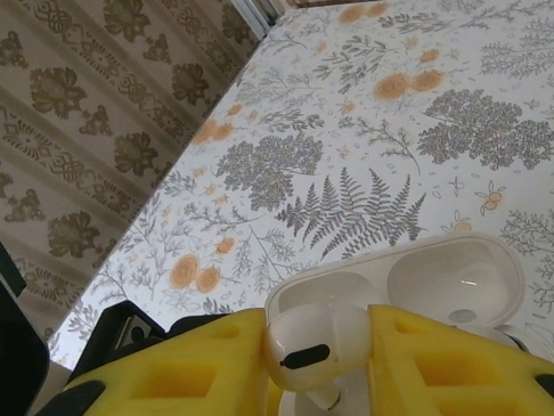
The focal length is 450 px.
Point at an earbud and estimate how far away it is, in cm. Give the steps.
Position in the image: (317, 343)
Endpoints: (271, 323), (361, 367)
Size in the image = √((361 - 271)² + (367 - 323)²) = 100 px
True size ≈ 2.0 cm
Depth = focal length · true size / size in the image = 450 · 2.0 / 100 = 9.0 cm
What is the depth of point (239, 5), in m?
0.756
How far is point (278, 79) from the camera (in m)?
0.622
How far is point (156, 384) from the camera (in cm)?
7.0
